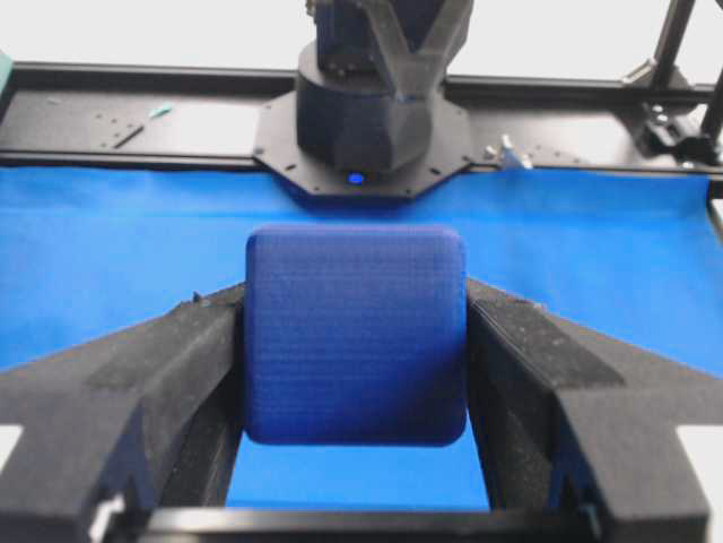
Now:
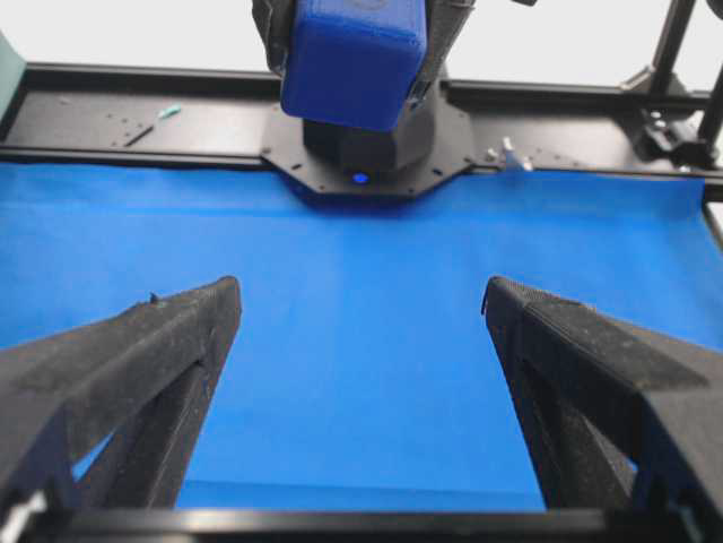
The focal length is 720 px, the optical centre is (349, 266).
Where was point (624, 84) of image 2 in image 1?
[624, 77]
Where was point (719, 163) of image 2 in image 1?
[721, 158]
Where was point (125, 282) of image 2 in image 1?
[115, 289]
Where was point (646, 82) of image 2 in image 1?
[647, 75]
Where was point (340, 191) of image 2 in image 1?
[335, 192]
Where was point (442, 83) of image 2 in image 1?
[440, 78]
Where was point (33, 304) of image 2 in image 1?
[20, 314]
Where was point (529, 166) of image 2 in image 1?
[528, 164]
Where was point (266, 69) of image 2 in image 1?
[258, 66]
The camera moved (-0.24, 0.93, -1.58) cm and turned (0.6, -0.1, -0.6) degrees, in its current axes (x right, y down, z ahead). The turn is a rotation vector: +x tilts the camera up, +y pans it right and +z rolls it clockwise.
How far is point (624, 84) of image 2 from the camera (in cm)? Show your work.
Same point in image 1: (624, 77)
Lens distortion: small
With the camera's turn undone = (624, 77) rotated by (-0.6, 0.1, 0.6) degrees = (627, 88)
Shift in y = 88 - 84 = 4 px, too small to triangulate
Depth ≈ 81.1 cm
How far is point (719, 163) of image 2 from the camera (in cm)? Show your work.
Same point in image 1: (721, 158)
Lens distortion: small
With the camera's turn undone = (721, 158) rotated by (-0.6, 0.1, 0.6) degrees = (723, 170)
Shift in y = 170 - 163 = 7 px, too small to triangulate
Depth ≈ 73.3 cm
